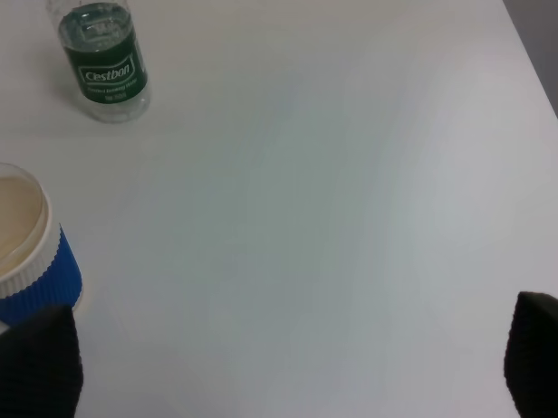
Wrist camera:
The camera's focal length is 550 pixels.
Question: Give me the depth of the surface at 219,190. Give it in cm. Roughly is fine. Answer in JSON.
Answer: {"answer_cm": 42}

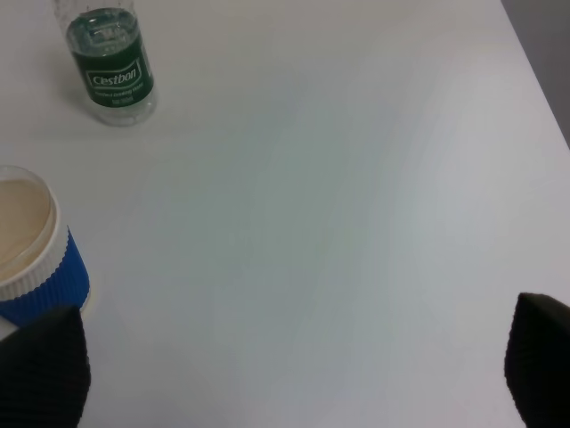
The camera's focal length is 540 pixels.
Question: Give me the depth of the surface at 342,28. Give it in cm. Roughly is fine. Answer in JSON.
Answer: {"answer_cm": 56}

